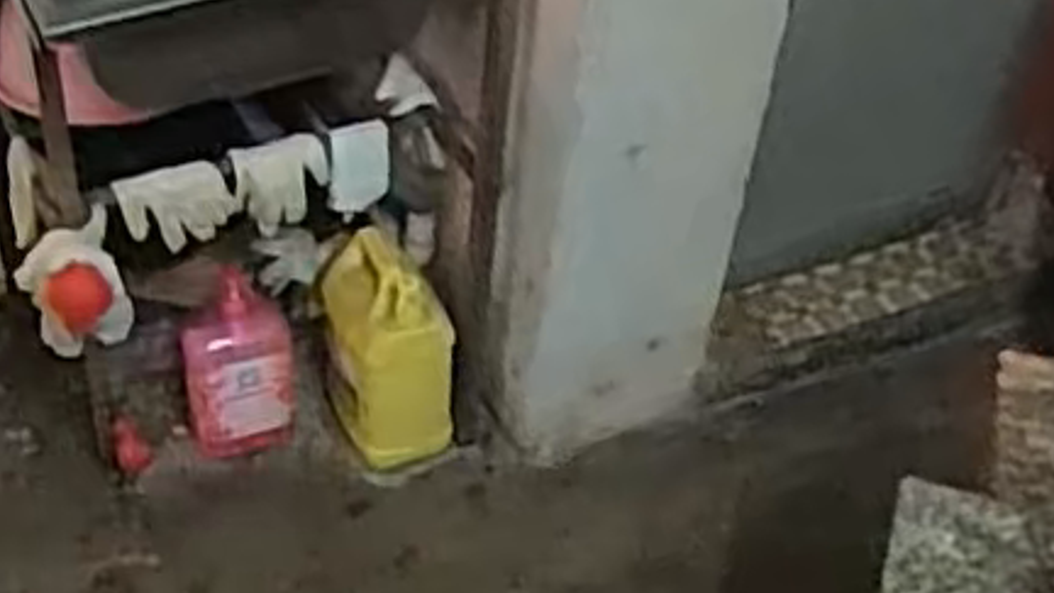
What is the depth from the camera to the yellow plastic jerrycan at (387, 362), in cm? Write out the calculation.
Edge pixels: (371, 224), (396, 470)
Physical size across the line of sight ≈ 32.2 cm
Apparent size = √((396 - 371)² + (470 - 224)²) = 247 px
Focal length ≈ 1460 px
Distance = focal length × physical size / apparent size = 1460 × 32.2 / 247 = 190.3 cm
